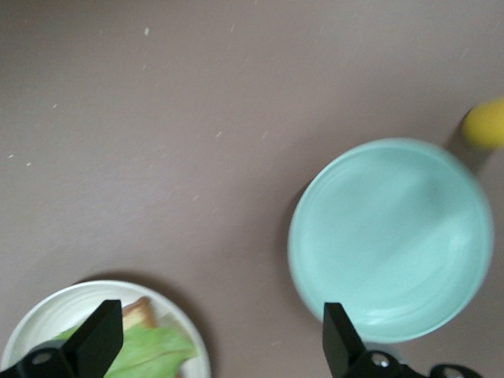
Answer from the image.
Left or right of the gripper: the yellow bottle?
(A) right (B) left
=> A
How much should the hand move up or down, in its own frame, to line up with the yellow bottle?
(A) 10 centimeters down (B) 10 centimeters up
=> B
how far do I still have to push forward to be even with the yellow bottle
(A) 15 centimeters (B) 9 centimeters
=> A
